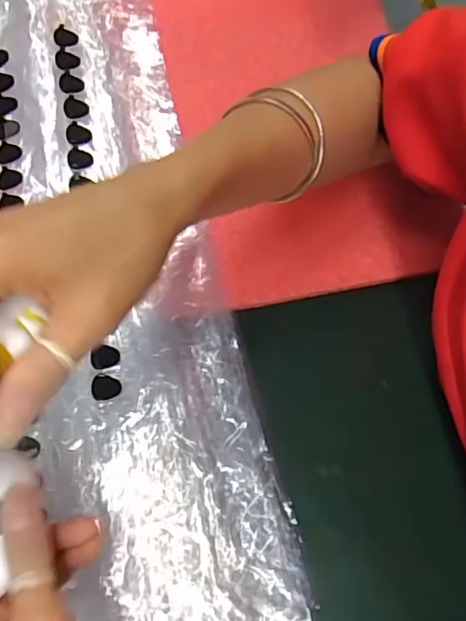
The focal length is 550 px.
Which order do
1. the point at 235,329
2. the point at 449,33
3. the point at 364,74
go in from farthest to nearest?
the point at 235,329 > the point at 364,74 > the point at 449,33

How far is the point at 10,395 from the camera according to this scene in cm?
16.7

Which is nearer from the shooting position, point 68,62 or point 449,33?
point 449,33

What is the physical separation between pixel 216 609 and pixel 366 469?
0.376 feet

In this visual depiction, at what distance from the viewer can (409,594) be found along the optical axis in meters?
0.316

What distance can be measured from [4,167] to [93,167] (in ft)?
0.199

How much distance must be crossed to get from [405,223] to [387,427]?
133mm

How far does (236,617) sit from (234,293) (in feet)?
0.603

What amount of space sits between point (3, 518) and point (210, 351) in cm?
16.7

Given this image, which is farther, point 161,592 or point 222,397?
point 222,397

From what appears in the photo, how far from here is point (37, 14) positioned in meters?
0.381

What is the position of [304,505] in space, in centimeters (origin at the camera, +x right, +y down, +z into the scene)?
(3.8, 11.0, 32.3)

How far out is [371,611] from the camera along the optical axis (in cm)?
31.0

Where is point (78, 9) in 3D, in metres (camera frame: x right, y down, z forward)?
(-0.115, -0.222, 0.396)

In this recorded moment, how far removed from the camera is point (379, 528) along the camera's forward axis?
12.81 inches

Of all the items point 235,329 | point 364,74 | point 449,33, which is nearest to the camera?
point 449,33

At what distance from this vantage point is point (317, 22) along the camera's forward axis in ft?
1.431

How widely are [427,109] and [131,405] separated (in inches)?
8.66

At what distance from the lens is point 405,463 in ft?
1.103

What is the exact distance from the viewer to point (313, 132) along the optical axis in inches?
11.48

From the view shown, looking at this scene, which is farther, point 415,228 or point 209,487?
point 415,228

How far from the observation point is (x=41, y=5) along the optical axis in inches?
15.39

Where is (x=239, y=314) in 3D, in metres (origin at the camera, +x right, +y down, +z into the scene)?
(0.002, 0.003, 0.357)
